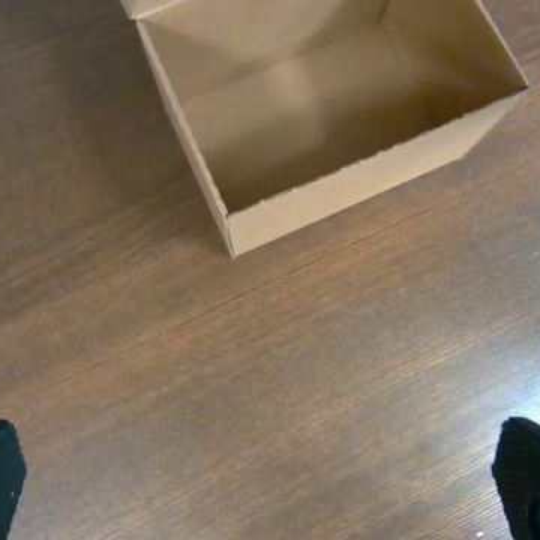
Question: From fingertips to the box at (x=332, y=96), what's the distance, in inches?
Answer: 13.3 inches in a straight line.

